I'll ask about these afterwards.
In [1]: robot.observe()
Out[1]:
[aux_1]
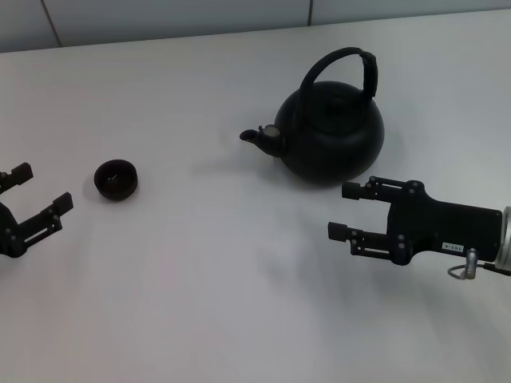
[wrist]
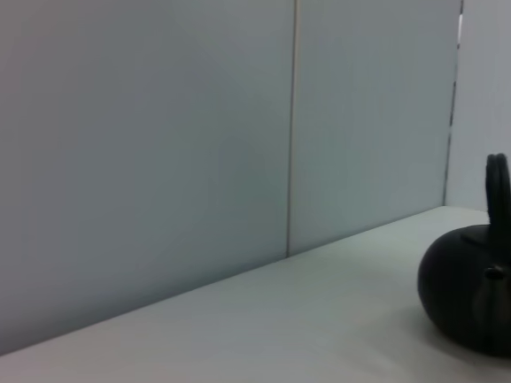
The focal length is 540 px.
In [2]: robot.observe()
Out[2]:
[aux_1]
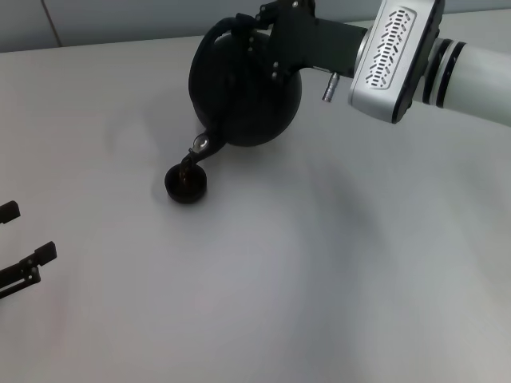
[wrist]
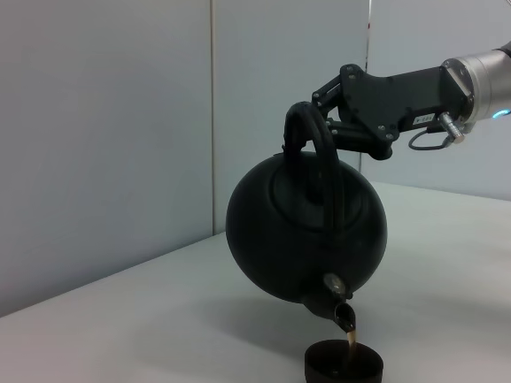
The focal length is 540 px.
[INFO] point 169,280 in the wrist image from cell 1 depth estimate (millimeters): 539
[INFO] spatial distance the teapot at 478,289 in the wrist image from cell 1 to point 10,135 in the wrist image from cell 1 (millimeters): 370
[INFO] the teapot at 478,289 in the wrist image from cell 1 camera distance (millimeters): 409
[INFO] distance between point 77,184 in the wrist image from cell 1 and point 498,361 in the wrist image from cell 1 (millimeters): 365
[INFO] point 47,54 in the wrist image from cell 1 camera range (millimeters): 416
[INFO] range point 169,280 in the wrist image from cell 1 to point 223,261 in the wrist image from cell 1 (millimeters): 70
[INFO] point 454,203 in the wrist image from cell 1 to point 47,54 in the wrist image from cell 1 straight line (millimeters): 731
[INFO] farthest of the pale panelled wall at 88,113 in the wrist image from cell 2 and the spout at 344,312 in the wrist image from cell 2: pale panelled wall
